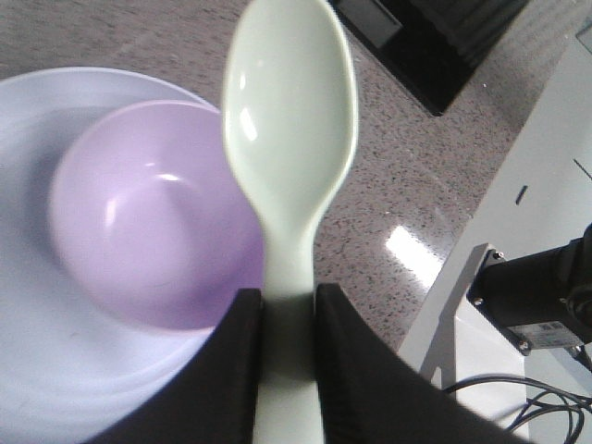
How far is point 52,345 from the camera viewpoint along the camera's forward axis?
0.24m

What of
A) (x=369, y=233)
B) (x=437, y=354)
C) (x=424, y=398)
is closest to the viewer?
(x=424, y=398)

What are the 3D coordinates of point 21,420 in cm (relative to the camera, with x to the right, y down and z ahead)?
(-13.1, 10.7, 22.7)

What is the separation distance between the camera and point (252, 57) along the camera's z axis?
0.448 ft

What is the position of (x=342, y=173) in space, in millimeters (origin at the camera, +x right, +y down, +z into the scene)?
(15, -8, 130)

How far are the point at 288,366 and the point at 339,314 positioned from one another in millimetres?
19

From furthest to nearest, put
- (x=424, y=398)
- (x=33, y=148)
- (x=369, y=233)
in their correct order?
(x=369, y=233), (x=33, y=148), (x=424, y=398)

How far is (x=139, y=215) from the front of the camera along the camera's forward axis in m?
0.28

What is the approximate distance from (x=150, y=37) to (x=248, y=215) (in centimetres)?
15.7

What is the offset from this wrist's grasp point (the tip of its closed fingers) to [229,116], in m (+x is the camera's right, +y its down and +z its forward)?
(-0.017, -0.055, 0.013)

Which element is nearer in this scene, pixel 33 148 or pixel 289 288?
pixel 289 288

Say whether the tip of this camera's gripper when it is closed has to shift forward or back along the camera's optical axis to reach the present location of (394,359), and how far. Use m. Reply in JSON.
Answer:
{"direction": "back", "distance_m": 0.036}

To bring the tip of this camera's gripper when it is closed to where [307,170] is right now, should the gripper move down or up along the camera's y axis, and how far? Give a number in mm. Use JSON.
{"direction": "up", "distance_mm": 39}

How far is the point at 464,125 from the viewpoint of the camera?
44.6 centimetres

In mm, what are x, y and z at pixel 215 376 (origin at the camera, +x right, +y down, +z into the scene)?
(-12, 29, 78)

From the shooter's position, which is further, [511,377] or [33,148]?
[511,377]

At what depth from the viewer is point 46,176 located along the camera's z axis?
0.27m

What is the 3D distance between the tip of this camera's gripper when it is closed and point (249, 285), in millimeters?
166

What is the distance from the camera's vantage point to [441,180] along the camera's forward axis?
40.9 centimetres

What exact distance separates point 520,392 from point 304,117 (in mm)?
416

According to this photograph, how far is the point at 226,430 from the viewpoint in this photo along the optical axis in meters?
0.06

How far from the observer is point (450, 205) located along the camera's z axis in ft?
1.32

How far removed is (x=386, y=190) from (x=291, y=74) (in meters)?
0.26

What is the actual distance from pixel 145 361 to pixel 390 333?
0.17 meters

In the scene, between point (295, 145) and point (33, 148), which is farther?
point (33, 148)

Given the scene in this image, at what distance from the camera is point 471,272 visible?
1.537 feet

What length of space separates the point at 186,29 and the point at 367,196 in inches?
7.57
